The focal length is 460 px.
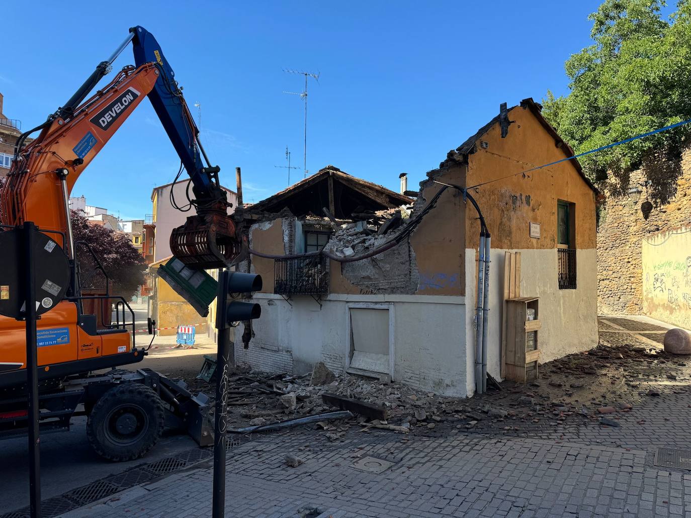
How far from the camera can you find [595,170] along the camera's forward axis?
2266cm

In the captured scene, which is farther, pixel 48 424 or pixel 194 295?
pixel 194 295

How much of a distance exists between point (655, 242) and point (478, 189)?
13.7 meters

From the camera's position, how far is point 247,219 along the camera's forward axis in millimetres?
13469

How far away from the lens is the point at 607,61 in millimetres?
24000

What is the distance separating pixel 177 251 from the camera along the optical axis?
9461 millimetres

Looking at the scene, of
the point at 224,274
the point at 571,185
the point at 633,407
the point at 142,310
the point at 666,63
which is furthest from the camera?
the point at 142,310

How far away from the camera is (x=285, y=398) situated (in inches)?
337

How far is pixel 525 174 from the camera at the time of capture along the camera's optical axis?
32.6ft

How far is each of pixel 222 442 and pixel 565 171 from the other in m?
10.6

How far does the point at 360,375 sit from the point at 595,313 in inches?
263

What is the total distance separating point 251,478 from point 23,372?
3.09 meters

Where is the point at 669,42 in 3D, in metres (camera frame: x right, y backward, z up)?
(13.36, -18.95, 8.95)

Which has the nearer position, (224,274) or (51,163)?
(224,274)

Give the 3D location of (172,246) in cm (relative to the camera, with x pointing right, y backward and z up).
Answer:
(-357, -948, 26)

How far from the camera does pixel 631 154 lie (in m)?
20.2

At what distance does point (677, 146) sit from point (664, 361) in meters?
12.6

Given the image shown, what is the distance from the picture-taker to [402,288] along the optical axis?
9078mm

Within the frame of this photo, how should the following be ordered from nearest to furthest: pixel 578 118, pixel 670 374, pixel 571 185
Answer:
pixel 670 374 → pixel 571 185 → pixel 578 118

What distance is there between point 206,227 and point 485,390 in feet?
20.2

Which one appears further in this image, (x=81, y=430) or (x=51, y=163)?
(x=81, y=430)

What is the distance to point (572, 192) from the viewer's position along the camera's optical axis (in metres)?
11.5

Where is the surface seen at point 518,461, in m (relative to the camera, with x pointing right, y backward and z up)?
(2.08, -5.53, -2.45)
